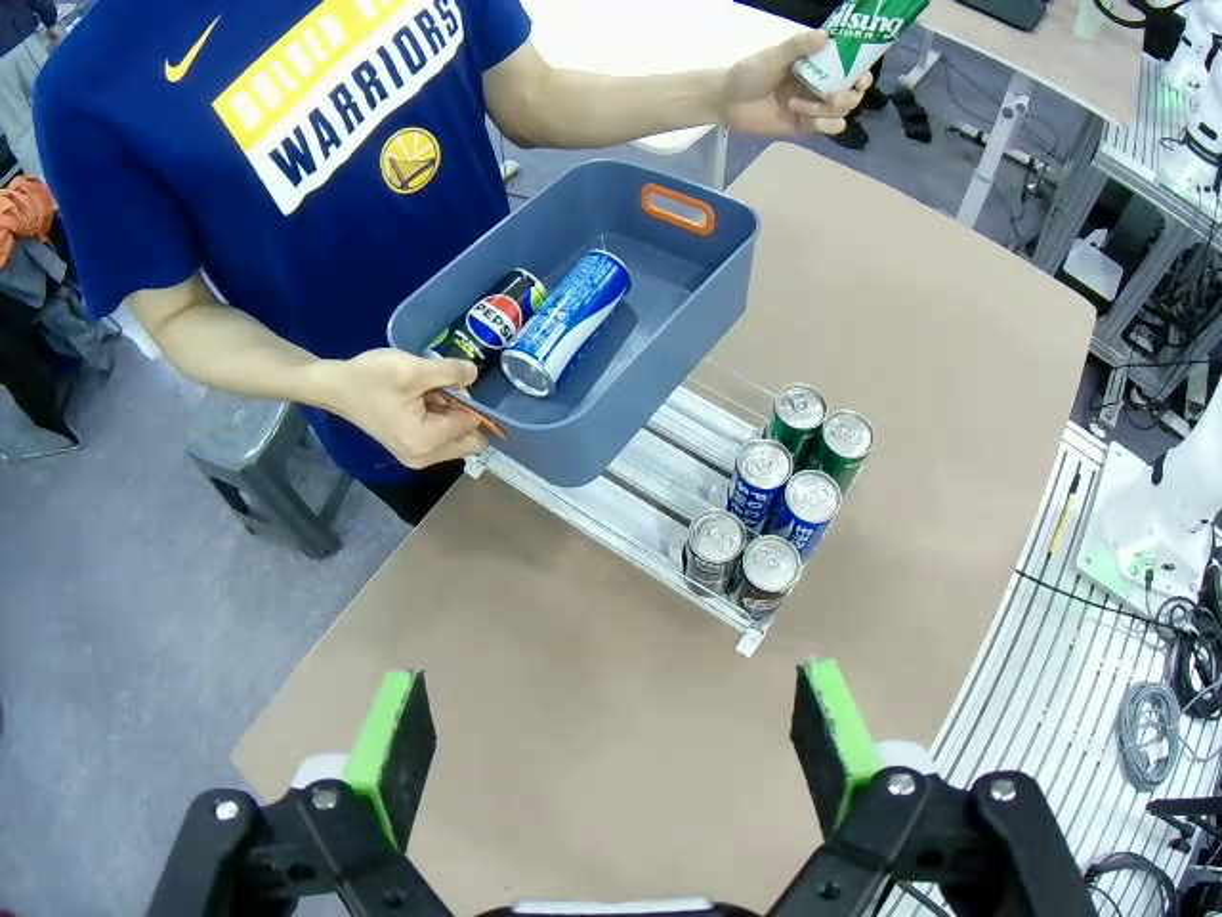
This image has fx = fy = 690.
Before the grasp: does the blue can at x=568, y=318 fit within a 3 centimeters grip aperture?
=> No.
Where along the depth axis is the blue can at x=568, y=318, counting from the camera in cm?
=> 53.4
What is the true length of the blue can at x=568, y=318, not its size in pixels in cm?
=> 13.8
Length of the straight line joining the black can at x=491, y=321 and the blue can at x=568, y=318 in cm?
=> 6.2
